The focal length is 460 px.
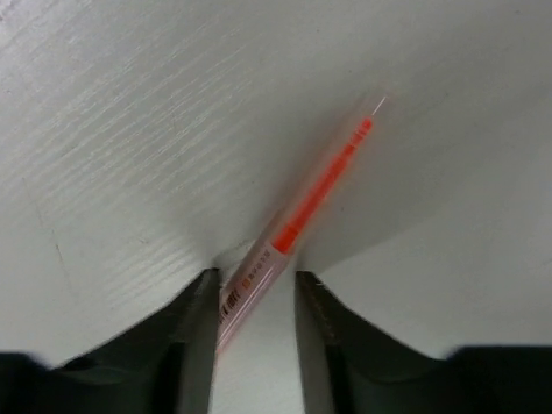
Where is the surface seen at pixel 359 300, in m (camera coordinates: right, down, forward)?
(0.029, 0.032, 0.159)

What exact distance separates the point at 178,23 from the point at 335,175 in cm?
5.9

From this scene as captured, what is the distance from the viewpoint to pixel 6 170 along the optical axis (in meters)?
0.130

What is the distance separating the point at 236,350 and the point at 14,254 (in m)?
0.084

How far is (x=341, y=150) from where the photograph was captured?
0.433 feet

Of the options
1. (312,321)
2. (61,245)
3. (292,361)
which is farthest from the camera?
(292,361)

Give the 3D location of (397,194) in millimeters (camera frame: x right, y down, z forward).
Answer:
(36, -4, 140)

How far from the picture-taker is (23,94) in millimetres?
120

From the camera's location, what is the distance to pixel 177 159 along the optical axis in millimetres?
131

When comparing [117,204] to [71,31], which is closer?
[71,31]

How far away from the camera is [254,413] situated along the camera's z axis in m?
0.186

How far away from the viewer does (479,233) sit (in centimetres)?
14.8

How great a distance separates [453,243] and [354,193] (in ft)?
0.126

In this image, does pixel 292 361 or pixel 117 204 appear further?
pixel 292 361

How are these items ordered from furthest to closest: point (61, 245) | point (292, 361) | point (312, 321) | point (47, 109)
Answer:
point (292, 361) → point (61, 245) → point (47, 109) → point (312, 321)

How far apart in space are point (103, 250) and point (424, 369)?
0.359 feet

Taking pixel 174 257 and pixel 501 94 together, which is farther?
pixel 174 257

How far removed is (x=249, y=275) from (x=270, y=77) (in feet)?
0.212

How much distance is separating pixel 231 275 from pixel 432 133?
0.076 m

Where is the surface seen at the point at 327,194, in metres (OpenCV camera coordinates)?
(0.015, -0.004, 0.139)

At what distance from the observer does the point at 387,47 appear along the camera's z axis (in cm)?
11.9

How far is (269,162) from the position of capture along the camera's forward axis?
0.436 feet

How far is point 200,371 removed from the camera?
101mm
